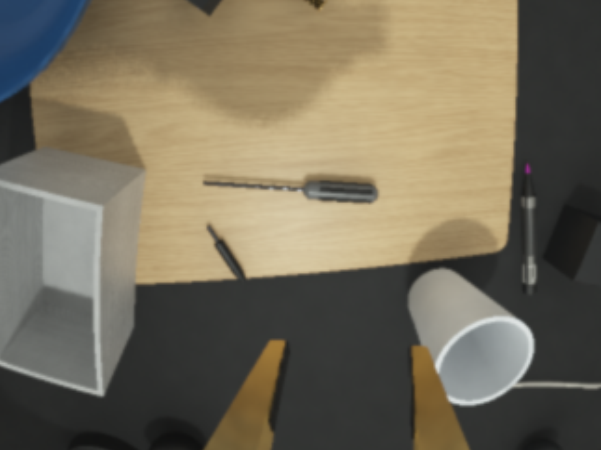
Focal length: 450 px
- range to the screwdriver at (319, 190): 12 inches.
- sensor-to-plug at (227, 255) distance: 12 inches.
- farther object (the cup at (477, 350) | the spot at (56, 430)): The spot at (56, 430).
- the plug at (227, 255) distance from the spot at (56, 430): 11 inches.
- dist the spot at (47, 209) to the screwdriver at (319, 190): 8 inches.
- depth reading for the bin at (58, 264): 13 inches.
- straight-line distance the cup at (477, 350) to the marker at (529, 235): 4 inches.
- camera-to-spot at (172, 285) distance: 13 inches.
